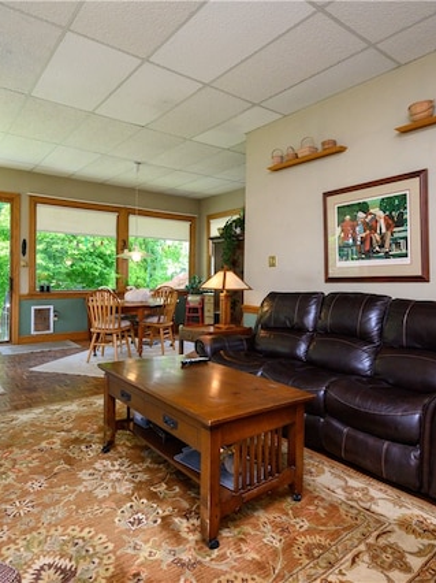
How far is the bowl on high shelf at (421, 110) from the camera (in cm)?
275.4
